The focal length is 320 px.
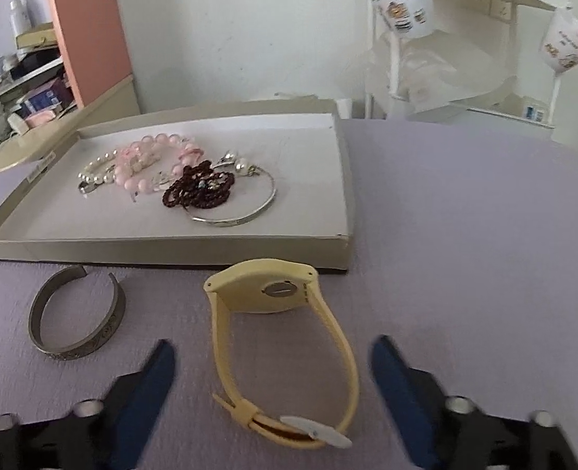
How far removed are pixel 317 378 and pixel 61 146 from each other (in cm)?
35.1

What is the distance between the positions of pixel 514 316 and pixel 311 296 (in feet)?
0.386

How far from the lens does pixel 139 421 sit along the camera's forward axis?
2.75 inches

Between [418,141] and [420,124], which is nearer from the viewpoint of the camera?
[418,141]

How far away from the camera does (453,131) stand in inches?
11.57

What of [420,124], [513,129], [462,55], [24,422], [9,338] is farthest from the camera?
[513,129]

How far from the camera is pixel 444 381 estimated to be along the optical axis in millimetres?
120

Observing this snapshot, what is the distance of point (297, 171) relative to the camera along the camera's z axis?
236 mm

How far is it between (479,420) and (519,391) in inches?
3.29

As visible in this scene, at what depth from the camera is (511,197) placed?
214mm

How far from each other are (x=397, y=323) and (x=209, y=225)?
0.127m

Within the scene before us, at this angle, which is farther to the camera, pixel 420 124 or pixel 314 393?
pixel 420 124

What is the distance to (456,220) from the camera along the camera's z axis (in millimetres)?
195

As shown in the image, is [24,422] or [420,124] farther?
[420,124]

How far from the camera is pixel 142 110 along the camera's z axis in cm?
76.7

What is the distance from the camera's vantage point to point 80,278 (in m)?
0.172

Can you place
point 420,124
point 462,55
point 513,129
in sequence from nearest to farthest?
point 420,124 < point 462,55 < point 513,129

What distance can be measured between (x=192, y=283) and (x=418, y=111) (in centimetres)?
41.8

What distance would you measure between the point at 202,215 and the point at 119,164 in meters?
0.115

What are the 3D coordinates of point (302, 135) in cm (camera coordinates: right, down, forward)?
(1.3, -8.9, 27.9)

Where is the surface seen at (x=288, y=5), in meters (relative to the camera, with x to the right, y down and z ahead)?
(0.005, -0.527, 0.598)

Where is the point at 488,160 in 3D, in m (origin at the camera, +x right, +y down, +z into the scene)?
(0.188, -0.073, 0.255)

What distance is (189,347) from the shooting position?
0.139 m
